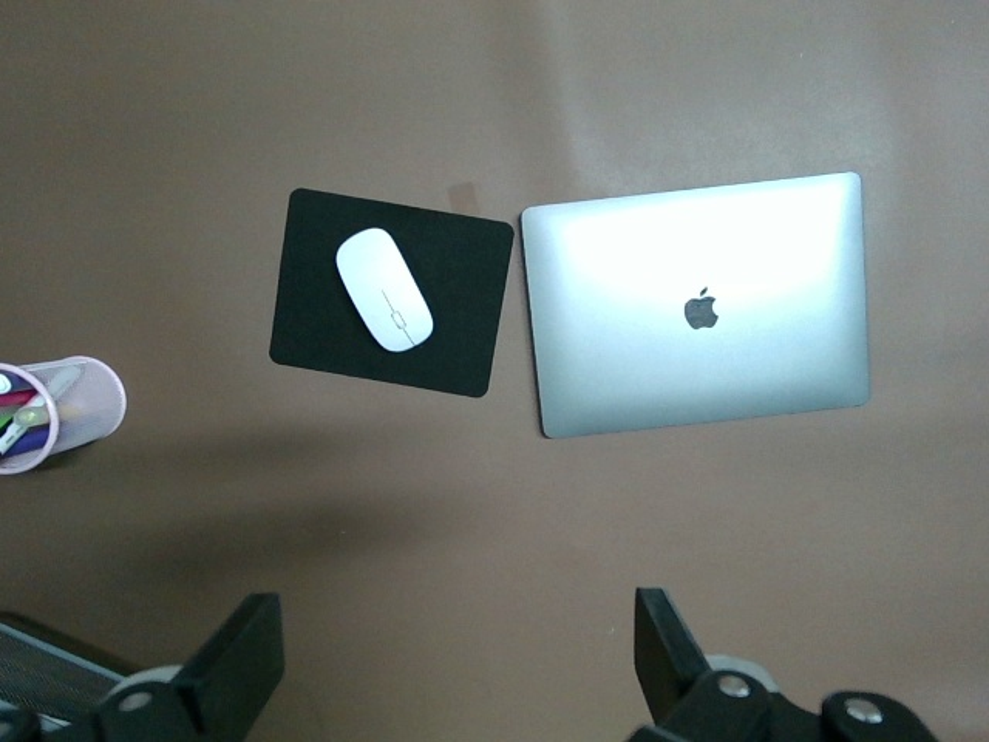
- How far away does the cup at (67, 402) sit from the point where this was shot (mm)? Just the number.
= 504
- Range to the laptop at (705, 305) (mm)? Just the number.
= 536
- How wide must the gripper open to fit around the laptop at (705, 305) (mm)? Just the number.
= 208
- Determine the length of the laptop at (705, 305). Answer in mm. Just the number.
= 300
